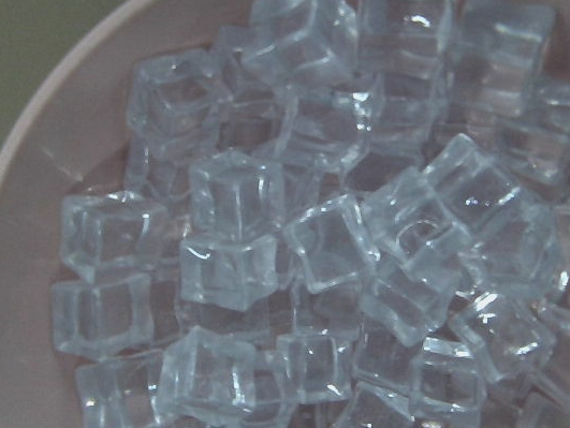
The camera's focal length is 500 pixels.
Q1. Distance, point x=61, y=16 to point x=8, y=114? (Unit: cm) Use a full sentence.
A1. The actual distance between point x=61, y=16 and point x=8, y=114 is close to 4.8 centimetres.

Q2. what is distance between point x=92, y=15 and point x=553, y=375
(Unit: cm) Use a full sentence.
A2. Measured in 3D, the distance from point x=92, y=15 to point x=553, y=375 is 22.4 centimetres.

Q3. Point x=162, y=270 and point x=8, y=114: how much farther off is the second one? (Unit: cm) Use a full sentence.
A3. The difference in camera distance, point x=8, y=114 minus point x=162, y=270, is 5.9 centimetres.

